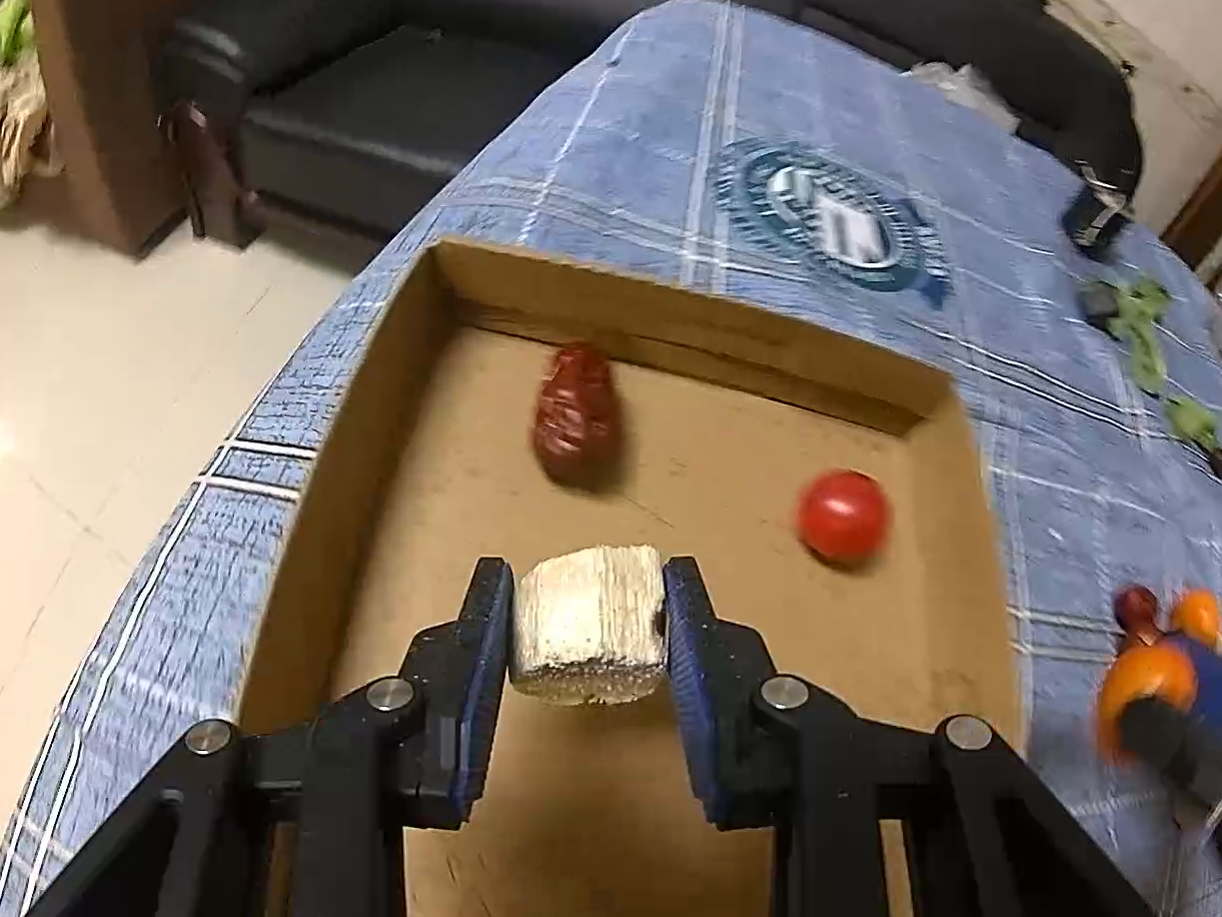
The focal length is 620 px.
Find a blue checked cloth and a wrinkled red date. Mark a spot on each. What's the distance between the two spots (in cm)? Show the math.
Blue checked cloth: at (791, 103), depth: about 39.8 cm
Wrinkled red date: at (576, 418), depth: about 17.5 cm
Gap across the image: about 27.8 cm
Depth gap = 39.8 - 17.5 = 22.3 cm
Total distance = sqrt(gap across the image^2 + depth gap^2) = sqrt(27.8^2 + 22.3^2) = 35.6 cm
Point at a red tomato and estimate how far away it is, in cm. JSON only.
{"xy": [841, 515], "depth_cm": 17.9}
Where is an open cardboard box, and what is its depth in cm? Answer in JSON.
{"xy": [673, 317], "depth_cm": 20.4}
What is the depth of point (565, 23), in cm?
106.6
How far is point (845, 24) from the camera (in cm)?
95.9
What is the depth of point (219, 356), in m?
1.071
